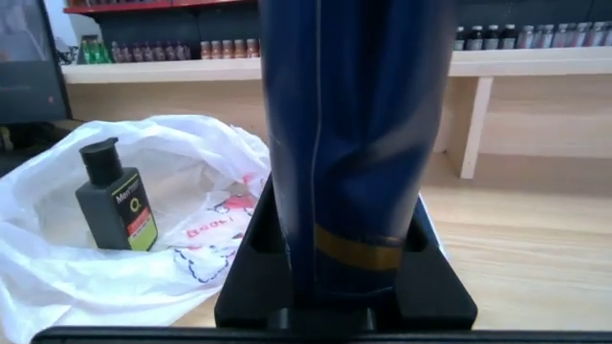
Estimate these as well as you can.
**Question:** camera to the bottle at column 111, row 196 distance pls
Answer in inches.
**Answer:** 12.4 inches

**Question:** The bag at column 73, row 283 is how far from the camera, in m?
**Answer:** 0.276 meters

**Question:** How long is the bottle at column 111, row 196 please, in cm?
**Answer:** 11.7 centimeters

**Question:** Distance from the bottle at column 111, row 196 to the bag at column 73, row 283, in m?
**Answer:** 0.084 meters

